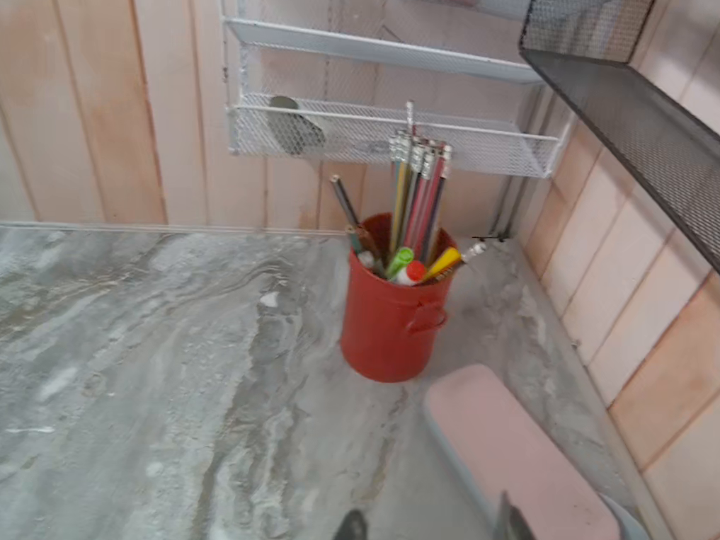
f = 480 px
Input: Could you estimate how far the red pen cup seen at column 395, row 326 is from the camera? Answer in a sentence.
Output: The depth of the red pen cup seen at column 395, row 326 is 39.8 cm.
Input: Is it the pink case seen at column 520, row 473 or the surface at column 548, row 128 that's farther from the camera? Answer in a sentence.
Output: For the pink case seen at column 520, row 473 versus the surface at column 548, row 128, the deeper object is the surface at column 548, row 128.
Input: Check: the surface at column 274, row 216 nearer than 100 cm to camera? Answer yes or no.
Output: yes
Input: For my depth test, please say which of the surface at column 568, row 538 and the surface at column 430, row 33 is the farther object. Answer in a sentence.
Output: Given the surface at column 568, row 538 and the surface at column 430, row 33, the farther one from the lens is the surface at column 430, row 33.
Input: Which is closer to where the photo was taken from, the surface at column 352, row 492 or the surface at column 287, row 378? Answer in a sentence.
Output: From the camera's viewpoint, the closer of the surface at column 352, row 492 and the surface at column 287, row 378 is the surface at column 352, row 492.
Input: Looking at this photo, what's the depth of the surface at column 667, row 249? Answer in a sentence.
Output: The surface at column 667, row 249 appears at a camera distance of 39.7 cm.
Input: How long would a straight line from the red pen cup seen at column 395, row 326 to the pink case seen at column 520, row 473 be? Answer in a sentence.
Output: Measured point to point, the red pen cup seen at column 395, row 326 and the pink case seen at column 520, row 473 are 14.4 cm apart.
